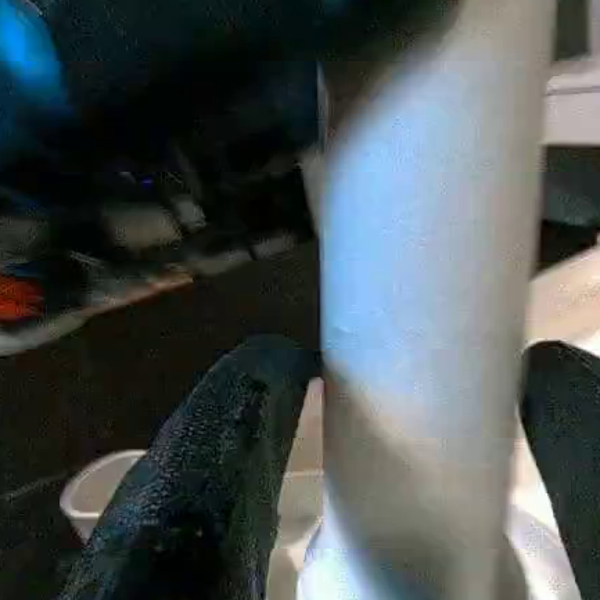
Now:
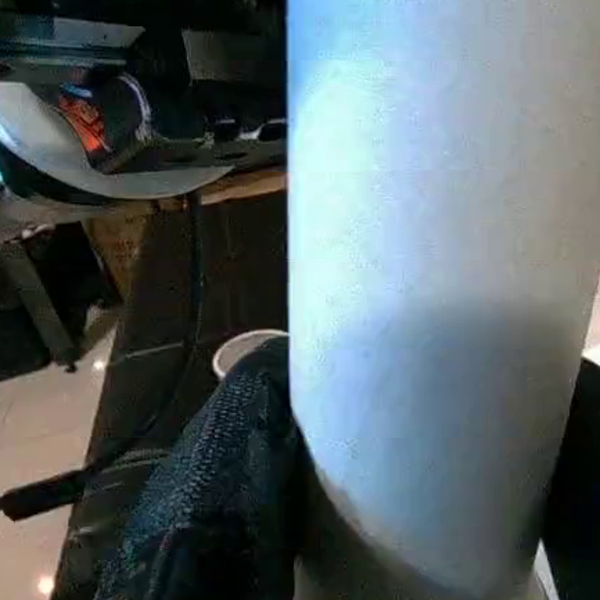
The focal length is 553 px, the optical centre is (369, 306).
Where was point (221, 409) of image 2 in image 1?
on the gripper
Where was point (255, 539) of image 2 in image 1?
on the gripper
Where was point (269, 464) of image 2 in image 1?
on the gripper
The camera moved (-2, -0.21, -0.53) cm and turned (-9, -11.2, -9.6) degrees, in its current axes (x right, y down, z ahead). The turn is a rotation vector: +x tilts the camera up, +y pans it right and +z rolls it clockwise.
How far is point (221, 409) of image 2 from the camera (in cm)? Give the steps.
Same point in image 1: it moves with the camera, so can't triangulate
Depth ≈ 7.9 cm
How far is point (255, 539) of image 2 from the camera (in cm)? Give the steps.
Same point in image 1: it moves with the camera, so can't triangulate
Depth ≈ 6.8 cm
